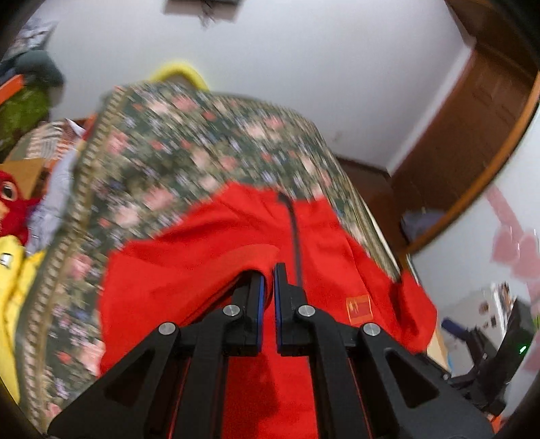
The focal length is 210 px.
The distance between the lens and the surface at (299,43) is 88 cm.
The camera sees the surface at (167,77) at a depth of 87 cm.
From the lens, the surface at (296,261) is about 29 cm away.
The surface at (328,45) has a depth from the camera of 91 cm.
